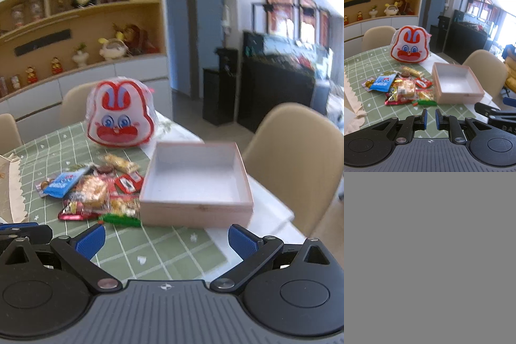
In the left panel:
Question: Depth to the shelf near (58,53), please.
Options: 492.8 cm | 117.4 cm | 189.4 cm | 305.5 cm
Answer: 117.4 cm

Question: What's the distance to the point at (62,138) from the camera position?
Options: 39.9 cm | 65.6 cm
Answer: 65.6 cm

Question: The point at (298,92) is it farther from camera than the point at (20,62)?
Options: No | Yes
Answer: Yes

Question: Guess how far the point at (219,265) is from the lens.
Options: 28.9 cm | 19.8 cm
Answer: 28.9 cm

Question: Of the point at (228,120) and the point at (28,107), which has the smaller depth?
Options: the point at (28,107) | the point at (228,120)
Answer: the point at (28,107)

